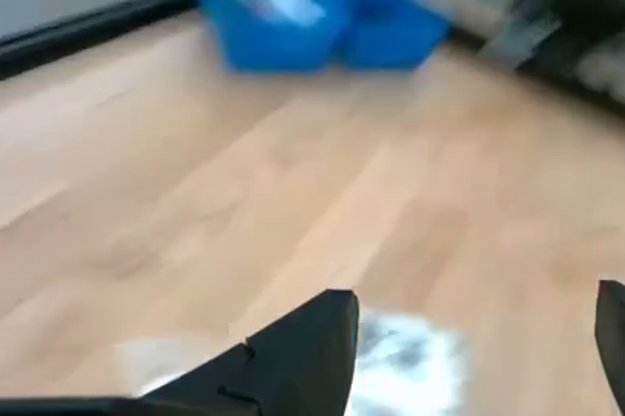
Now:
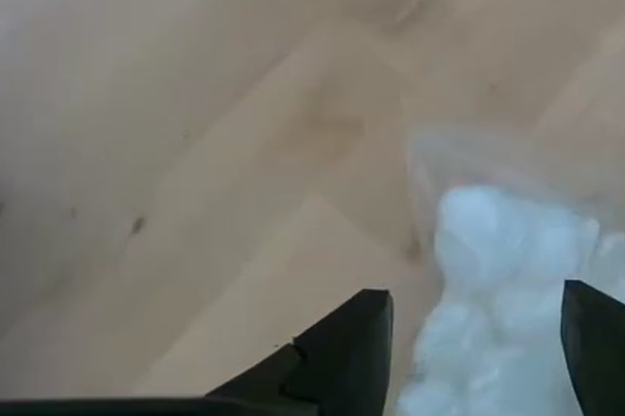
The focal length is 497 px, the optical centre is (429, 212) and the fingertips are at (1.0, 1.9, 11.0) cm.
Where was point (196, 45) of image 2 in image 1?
out of view
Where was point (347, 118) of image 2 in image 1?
[72, 342]
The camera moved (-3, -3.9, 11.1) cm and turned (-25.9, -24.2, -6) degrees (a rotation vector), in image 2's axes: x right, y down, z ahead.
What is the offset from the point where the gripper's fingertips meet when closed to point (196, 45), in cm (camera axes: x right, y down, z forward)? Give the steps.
Match in image 1: out of view, so can't triangulate
Estimated depth ≈ 19.8 cm
Right of the camera = (x - centre x) · depth / focal length = (196 - 429) · 19.8 / 497 = -9.3 cm
Down from the camera = (y - centre y) · depth / focal length = (45 - 212) · 19.8 / 497 = -6.7 cm
Offset = (right, down, depth) - fingertips = (-9.3, -6.7, 19.8) - (1.0, 1.9, 11.0) = (-10.3, -8.6, 8.8) cm
Between the fingers? no
